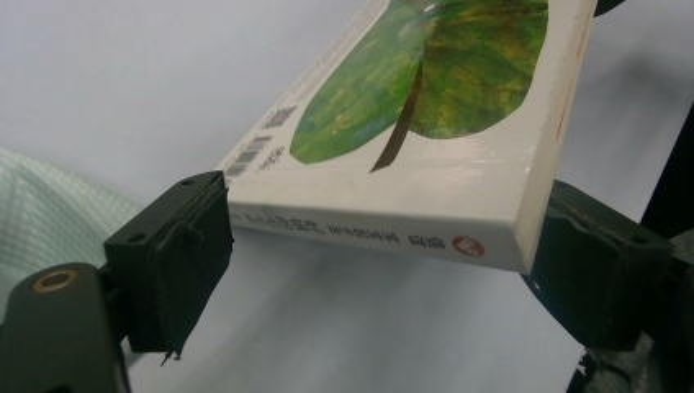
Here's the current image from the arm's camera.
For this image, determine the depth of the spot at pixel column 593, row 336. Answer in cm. 7.2
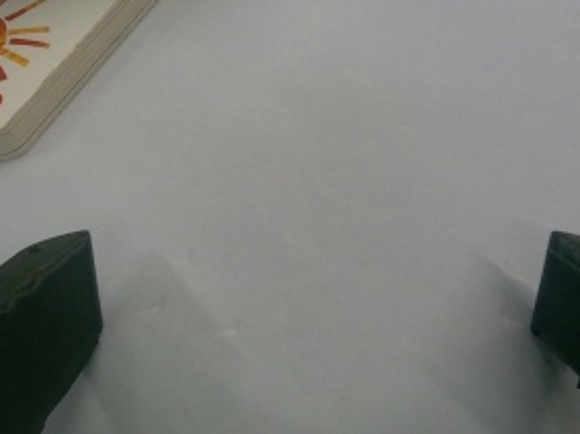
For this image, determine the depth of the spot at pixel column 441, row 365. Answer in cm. 9.2
